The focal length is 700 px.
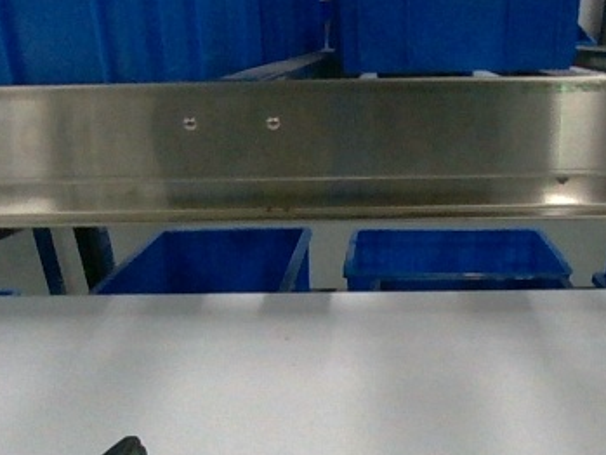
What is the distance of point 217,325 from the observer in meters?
0.551

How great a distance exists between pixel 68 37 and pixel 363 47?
21.28 inches

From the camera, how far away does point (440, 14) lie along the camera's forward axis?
0.956 m

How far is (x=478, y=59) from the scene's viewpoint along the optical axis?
97.0 centimetres

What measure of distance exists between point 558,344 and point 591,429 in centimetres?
9.8

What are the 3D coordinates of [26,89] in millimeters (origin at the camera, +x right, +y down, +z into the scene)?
(-179, -89, 501)

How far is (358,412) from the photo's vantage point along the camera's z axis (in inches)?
17.34

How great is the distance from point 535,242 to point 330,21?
0.737 meters

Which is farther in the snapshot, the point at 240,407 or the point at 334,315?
the point at 334,315

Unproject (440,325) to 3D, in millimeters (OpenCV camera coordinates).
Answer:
(105, 75, 528)

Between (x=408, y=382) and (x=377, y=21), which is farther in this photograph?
(x=377, y=21)

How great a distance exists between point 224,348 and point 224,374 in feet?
0.110

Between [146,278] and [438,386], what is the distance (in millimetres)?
1092

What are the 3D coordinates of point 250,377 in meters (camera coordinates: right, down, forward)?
(-0.035, 0.104, 0.485)

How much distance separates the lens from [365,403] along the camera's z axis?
448 mm

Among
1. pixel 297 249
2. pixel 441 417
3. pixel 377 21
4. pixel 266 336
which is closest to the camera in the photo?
pixel 441 417

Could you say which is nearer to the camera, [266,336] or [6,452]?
[6,452]

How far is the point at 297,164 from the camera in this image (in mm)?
505

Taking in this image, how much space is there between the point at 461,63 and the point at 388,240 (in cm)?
62.1

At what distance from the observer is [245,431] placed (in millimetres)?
431

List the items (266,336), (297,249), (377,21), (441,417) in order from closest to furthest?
(441,417), (266,336), (377,21), (297,249)

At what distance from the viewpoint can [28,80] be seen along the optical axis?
0.520 meters

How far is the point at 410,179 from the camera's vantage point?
1.644 ft
